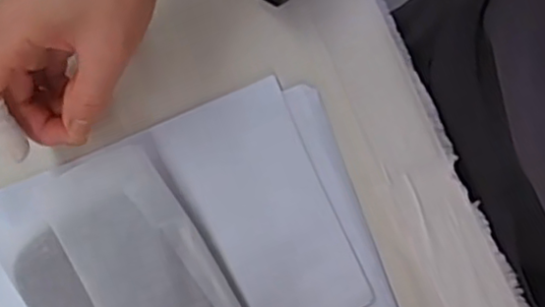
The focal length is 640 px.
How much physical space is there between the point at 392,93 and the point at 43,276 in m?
0.223

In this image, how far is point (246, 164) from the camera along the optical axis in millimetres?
370

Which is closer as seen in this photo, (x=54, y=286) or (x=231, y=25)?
(x=54, y=286)

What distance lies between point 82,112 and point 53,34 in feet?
0.133

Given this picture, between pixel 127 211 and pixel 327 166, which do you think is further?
pixel 327 166

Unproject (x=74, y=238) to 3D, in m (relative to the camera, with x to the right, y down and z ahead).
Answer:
(-0.100, 0.043, 0.312)

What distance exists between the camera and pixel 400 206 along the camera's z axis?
37.7 centimetres

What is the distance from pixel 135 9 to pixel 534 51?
0.591ft

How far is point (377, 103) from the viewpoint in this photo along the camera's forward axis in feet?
1.270

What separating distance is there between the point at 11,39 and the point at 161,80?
113mm

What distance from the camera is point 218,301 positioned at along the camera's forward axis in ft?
1.082

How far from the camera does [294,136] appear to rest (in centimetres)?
37.4

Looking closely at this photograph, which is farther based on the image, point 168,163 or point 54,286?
point 168,163

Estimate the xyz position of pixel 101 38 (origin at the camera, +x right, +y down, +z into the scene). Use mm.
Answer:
(-80, -54, 295)

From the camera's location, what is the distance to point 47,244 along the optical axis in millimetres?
312

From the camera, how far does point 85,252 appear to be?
311 mm

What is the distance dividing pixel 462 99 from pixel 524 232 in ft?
0.303

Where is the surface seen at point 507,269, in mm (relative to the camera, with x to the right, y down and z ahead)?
(128, 65, 370)

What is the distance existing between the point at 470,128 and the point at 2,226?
290 millimetres

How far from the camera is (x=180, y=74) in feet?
1.262

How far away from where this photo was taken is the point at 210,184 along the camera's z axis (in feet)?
1.199
